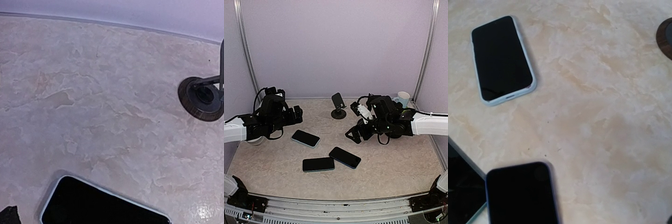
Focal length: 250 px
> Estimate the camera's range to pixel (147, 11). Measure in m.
0.492 metres.
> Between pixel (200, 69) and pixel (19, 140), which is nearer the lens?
Pixel (19, 140).
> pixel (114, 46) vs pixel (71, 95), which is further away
Pixel (114, 46).
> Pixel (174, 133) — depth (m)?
0.369 metres.
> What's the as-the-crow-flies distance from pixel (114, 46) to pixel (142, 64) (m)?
0.063 metres.
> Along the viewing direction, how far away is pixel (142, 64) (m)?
0.436 metres.
